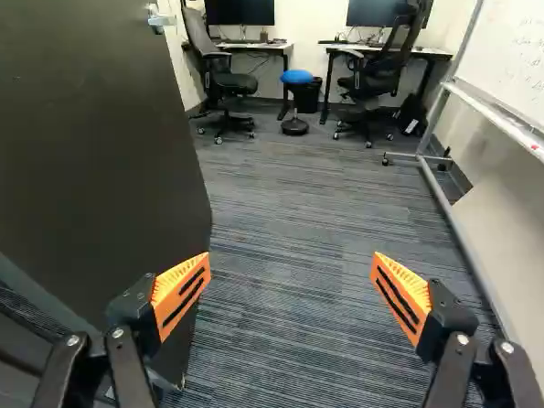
[request] How far away from the viewer does the surface at 153,181 sit? (Unit: centimeters) Return JSON.
[reply] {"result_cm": 68.5}
[request] How far away from the viewer does the surface at 488,241 sit? (Unit: centimeters) Return JSON.
[reply] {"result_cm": 102.7}
[request] How far away from the viewer does the surface at 134,103 sit? (Unit: centimeters) Return JSON.
[reply] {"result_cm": 60.7}
